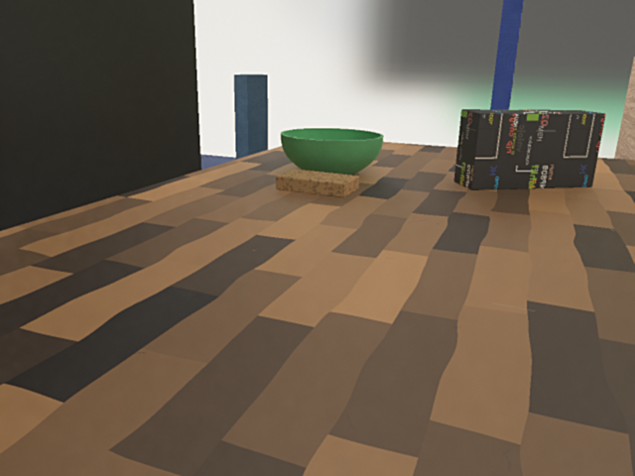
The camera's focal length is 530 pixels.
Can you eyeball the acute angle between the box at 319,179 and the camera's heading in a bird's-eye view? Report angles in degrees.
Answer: 67
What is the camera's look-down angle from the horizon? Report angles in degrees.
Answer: 18
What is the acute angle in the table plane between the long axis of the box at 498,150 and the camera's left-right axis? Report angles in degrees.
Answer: 12
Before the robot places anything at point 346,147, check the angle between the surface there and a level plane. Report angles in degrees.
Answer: 84
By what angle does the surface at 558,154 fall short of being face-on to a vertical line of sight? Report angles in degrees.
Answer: 90
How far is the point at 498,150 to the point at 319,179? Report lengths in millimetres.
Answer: 161
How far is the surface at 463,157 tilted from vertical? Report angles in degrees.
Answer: 0
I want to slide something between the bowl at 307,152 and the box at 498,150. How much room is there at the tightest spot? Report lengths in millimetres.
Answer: 71
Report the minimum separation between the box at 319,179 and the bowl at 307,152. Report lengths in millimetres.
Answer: 16
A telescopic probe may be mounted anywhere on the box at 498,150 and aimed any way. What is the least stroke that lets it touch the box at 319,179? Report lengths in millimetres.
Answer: 100
